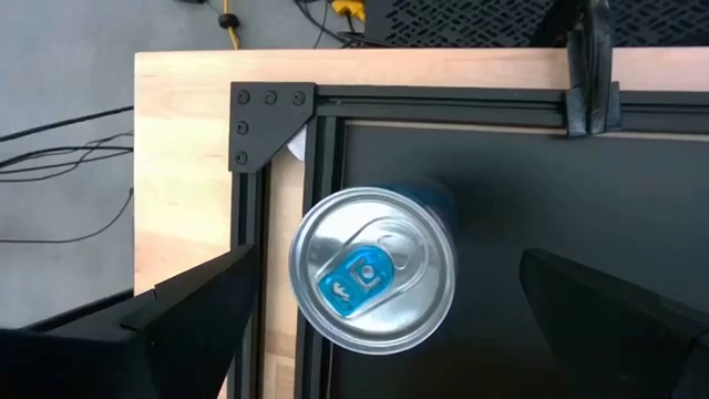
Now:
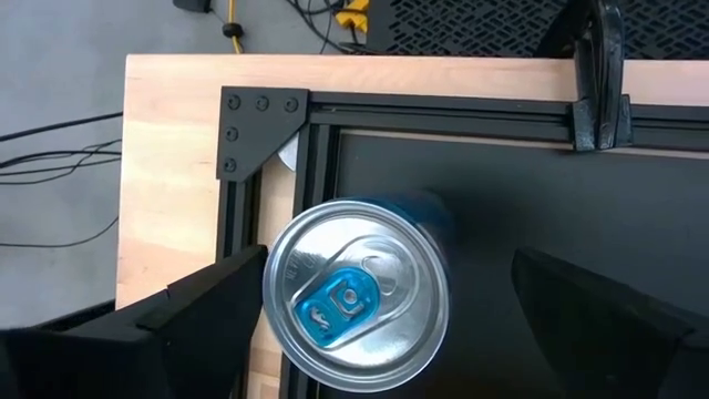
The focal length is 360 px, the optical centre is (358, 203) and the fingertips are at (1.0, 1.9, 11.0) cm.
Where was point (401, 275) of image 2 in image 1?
[413, 251]
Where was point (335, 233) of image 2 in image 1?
[353, 215]
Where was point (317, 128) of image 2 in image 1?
[324, 120]
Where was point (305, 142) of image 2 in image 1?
[313, 134]
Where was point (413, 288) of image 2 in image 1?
[423, 263]
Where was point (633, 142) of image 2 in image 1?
[622, 126]
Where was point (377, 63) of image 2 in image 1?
[379, 56]
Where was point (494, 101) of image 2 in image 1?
[492, 90]
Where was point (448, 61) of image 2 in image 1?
[446, 53]
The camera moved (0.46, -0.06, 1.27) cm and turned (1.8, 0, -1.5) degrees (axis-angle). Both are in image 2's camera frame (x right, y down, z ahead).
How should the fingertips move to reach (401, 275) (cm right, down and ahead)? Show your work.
In image 1: (413, 251)
Lens distortion: small
With the camera's turn undone = (413, 251) rotated by (-1.8, 0, 1.5) degrees = (412, 264)
Parallax in x = 412 - 401 = 11 px
Pixels from centre = 412 - 358 = 54 px
Depth = (focal length · move right - pixels from centre · move ahead) / parallax = (360 · 0.46 - 54 · 1.27) / 11 = (165.6 - 68.58) / 11 = 97.02 / 11 = 8.8 cm
Right of the camera = (x - centre x) · depth / focal length = (401 - 358) · 8.8 / 360 = 1.1 cm
Down from the camera = (y - centre y) · depth / focal length = (275 - 203) · 8.8 / 360 = 1.8 cm
Offset = (right, down, depth) - fingertips = (1.1, 1.8, 8.8) - (1.0, 1.9, 11.0) = (0.1, -0.1, -2.2) cm
Would closing now pinch that exact spot? yes
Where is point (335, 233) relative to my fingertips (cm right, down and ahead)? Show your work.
In image 1: (353, 215)
Lens distortion: small
With the camera's turn undone = (353, 215) rotated by (-1.8, 0, 1.5) degrees = (353, 226)
Parallax in x = 353 - 335 = 18 px
Pixels from centre = 353 - 358 = -5 px
Depth = (focal length · move right - pixels from centre · move ahead) / parallax = (360 · 0.46 - (-5) · 1.27) / 18 = (165.6 - (-6.35)) / 18 = 171.95 / 18 = 9.6 cm
Right of the camera = (x - centre x) · depth / focal length = (335 - 358) · 9.6 / 360 = -0.6 cm
Down from the camera = (y - centre y) · depth / focal length = (233 - 203) · 9.6 / 360 = 0.8 cm
Offset = (right, down, depth) - fingertips = (-0.6, 0.8, 9.6) - (1.0, 1.9, 11.0) = (-1.6, -1.1, -1.4) cm
Would closing now pinch that exact spot? maybe
